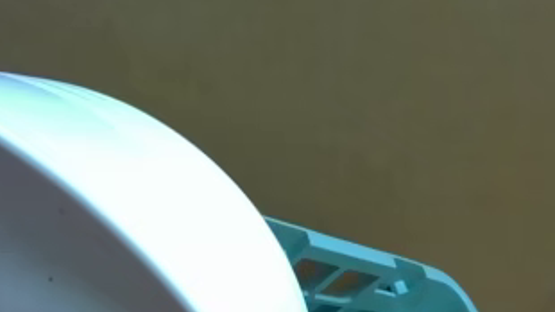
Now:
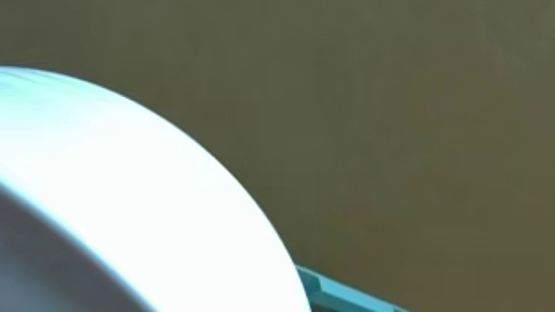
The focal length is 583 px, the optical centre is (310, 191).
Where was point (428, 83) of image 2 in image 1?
[398, 21]
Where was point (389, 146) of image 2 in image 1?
[367, 92]
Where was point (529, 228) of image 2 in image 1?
[530, 164]
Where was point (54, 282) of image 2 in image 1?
out of view
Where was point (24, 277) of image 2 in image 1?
out of view
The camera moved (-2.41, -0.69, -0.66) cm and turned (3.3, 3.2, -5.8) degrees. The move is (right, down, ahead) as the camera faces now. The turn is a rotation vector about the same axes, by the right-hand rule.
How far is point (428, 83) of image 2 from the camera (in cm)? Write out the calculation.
Match in image 1: (398, 21)
Lens distortion: small
Corrected for the turn = (398, 21) rotated by (-3.3, -3.2, 5.8) degrees = (379, 66)
Parallax in x = 379 − 428 = -49 px
Pixels from centre = 379 − 310 = 69 px
Depth = (focal length × move right − pixels from centre × move ahead) / parallax = (583 × (-2.41) − 69 × (-0.66)) / (-49) = (-1405.03 − (-45.54)) / (-49) = -1359.49 / (-49) = 27.7 cm
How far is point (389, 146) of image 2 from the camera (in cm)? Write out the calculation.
Match in image 1: (367, 92)
Lens distortion: small
Corrected for the turn = (367, 92) rotated by (-3.3, -3.2, 5.8) degrees = (342, 131)
Parallax in x = 342 − 389 = -47 px
Pixels from centre = 342 − 310 = 32 px
Depth = (focal length × move right − pixels from centre × move ahead) / parallax = (583 × (-2.41) − 32 × (-0.66)) / (-47) = (-1405.03 − (-21.12)) / (-47) = -1383.91 / (-47) = 29.4 cm
